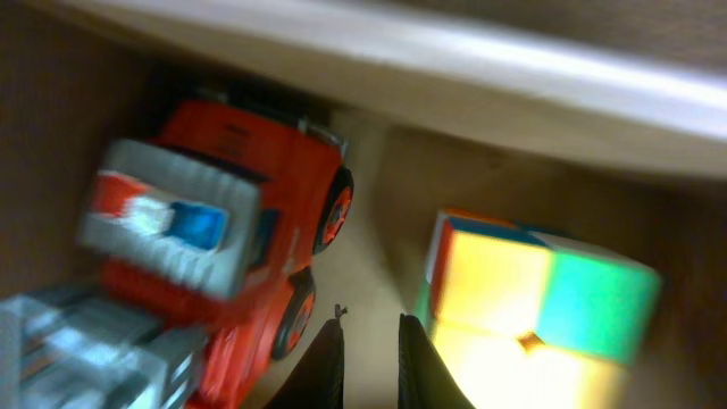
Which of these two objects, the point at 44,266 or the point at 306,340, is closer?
the point at 44,266

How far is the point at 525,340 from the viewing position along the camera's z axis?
0.327 feet

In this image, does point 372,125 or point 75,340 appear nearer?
point 75,340

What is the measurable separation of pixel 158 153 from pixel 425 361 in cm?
7.9

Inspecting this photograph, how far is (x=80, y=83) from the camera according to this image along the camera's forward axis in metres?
0.102

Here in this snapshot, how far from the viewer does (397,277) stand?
15.4 centimetres

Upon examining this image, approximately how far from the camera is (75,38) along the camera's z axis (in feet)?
0.316

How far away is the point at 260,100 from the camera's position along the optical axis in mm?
122

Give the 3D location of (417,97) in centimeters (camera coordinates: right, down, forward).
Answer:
(1.3, -2.4, 8.4)

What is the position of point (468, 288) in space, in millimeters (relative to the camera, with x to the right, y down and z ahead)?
(30, 23, 100)

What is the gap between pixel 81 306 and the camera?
0.085 m

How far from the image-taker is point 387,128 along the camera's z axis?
0.146 metres

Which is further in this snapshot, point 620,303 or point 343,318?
point 343,318

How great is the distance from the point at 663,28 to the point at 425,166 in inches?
3.83

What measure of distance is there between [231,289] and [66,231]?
60 mm

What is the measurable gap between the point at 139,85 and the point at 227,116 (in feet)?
0.119

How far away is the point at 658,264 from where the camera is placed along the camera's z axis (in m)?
0.141

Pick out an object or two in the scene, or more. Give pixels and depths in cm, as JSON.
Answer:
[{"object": "cube", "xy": [534, 307], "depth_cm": 9.9}, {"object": "truck", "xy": [216, 238], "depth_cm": 8.8}]
